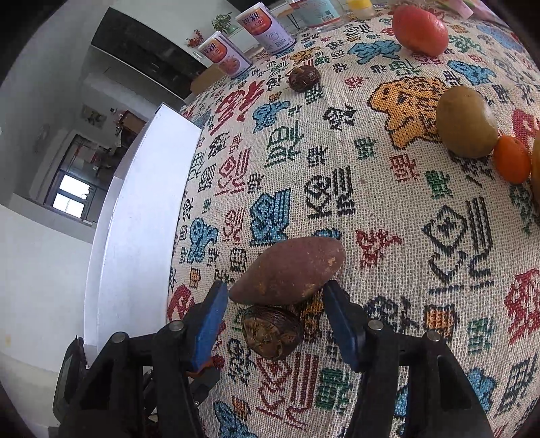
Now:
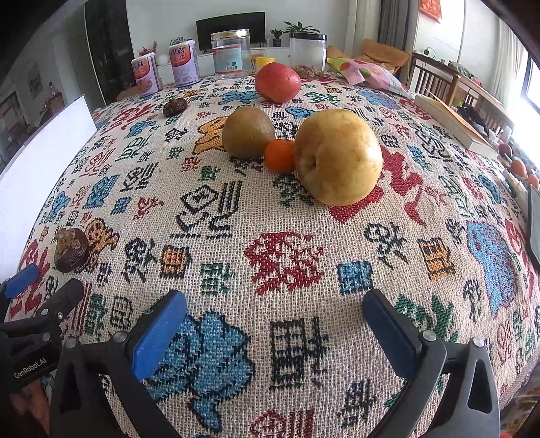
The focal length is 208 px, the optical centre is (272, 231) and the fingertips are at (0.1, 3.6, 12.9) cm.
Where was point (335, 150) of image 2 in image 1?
out of view
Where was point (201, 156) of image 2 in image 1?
[411, 153]
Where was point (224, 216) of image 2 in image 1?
[482, 256]
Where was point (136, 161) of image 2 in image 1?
[305, 165]
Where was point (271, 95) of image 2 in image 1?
[425, 49]
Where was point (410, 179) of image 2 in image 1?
out of view
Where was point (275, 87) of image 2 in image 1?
[427, 37]
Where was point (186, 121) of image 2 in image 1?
[339, 94]
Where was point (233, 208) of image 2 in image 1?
[487, 242]
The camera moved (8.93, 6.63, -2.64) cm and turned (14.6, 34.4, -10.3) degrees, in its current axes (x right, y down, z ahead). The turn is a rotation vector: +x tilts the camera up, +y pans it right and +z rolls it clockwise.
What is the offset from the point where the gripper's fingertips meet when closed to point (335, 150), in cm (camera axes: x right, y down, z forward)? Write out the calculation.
Match in image 1: out of view, so can't triangulate
Depth by eye ≈ 10.7 cm
Right of the camera ≈ 3.5 cm
Down from the camera ≈ -4.6 cm
From the fingertips = (right, down, depth) - fingertips = (3.5, -4.6, 10.7) - (0.1, 3.6, 12.9) = (3.4, -8.2, -2.2) cm
Is that point where the fingertips would close? no
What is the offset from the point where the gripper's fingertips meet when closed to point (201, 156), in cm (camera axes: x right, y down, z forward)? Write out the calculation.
Match in image 1: (411, 153)
Lens distortion: large, but it has little effect on this depth
Without the rotation = (411, 153) rotated by (-14.6, -34.4, 10.3) degrees = (272, 229)
Parallax in y = 229 - 156 = 73 px
Pixels from centre = 229 - 231 = -2 px
Depth = (focal length · move down - pixels from centre · move ahead) / parallax = (208 · 6.63 - (-2) · (-2.64)) / 73 = (1379.04 - 5.28) / 73 = 1373.76 / 73 = 18.8 cm
Right of the camera ≈ -7.1 cm
Down from the camera ≈ -7.5 cm
From the fingertips = (right, down, depth) - fingertips = (-7.1, -7.5, 18.8) - (0.1, 3.6, 12.9) = (-7.2, -11.1, 5.9) cm
Is that point where the fingertips would close? no
